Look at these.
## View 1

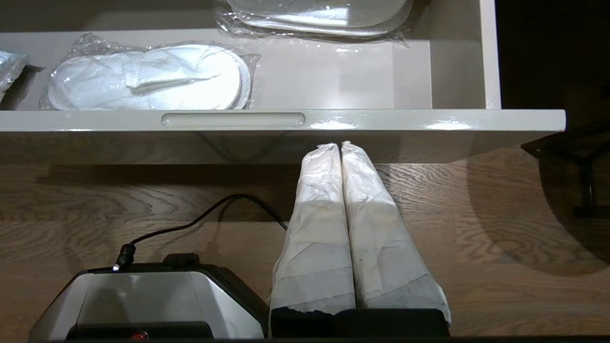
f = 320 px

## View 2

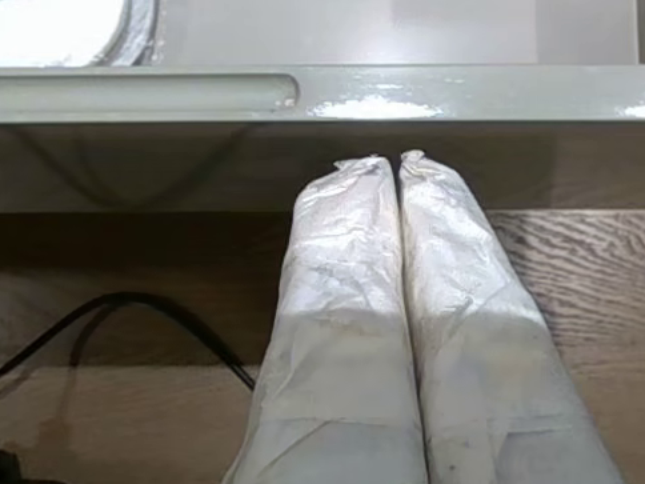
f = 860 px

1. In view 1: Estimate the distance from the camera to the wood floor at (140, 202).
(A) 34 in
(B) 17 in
(A)
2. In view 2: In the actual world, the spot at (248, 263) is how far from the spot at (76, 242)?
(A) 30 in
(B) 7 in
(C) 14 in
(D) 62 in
(B)
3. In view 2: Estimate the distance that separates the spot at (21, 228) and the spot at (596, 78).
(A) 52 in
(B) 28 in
(B)
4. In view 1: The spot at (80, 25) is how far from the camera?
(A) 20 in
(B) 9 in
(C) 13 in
(A)
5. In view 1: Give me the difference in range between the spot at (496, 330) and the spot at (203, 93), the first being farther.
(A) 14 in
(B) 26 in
(A)
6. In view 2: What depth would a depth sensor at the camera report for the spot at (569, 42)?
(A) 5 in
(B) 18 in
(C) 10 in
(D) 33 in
(B)
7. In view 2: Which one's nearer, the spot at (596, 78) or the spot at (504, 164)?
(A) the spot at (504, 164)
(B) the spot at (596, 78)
(B)
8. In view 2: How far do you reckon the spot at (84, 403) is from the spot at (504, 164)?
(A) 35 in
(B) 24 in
(B)
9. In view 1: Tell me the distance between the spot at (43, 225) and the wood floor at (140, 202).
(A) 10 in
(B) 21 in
(A)
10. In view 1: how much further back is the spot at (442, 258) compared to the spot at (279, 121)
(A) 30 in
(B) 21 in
(B)
